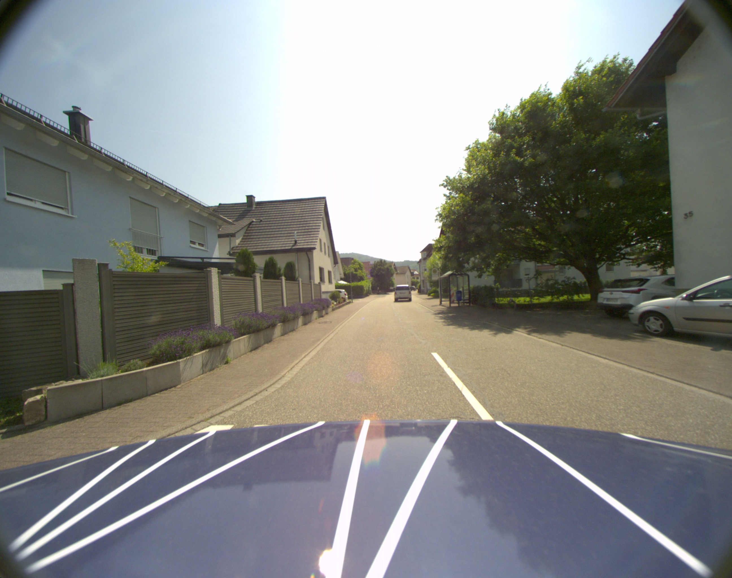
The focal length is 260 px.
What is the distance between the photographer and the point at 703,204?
6625 millimetres

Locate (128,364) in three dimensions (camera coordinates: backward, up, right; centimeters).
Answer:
(-450, -127, -418)

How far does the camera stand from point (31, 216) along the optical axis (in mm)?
6611

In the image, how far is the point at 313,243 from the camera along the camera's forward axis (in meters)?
18.3

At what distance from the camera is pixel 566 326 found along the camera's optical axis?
8.82 metres

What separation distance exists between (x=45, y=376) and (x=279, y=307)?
21.9ft

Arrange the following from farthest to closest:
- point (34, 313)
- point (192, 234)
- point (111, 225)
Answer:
point (192, 234)
point (111, 225)
point (34, 313)

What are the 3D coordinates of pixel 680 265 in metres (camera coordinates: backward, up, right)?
(-7.15, 0.72, 8.72)

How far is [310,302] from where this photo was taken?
589 inches

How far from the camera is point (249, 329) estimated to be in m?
6.76

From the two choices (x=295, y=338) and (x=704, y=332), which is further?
(x=295, y=338)

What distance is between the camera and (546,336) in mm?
7767

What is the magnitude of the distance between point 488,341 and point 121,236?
12.8 m

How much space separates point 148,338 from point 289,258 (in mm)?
14190

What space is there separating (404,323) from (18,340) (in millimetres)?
10675

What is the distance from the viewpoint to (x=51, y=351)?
3.84 metres

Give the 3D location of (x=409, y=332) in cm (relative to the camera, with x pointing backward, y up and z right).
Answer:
(-964, -151, 157)

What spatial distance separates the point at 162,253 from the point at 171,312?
24.9 feet

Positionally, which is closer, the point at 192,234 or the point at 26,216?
the point at 26,216

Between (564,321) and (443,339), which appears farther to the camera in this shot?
(564,321)

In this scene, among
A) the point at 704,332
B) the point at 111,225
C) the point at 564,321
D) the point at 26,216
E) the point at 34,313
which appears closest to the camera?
the point at 34,313

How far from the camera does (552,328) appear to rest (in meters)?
8.75

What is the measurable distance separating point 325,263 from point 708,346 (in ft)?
67.9
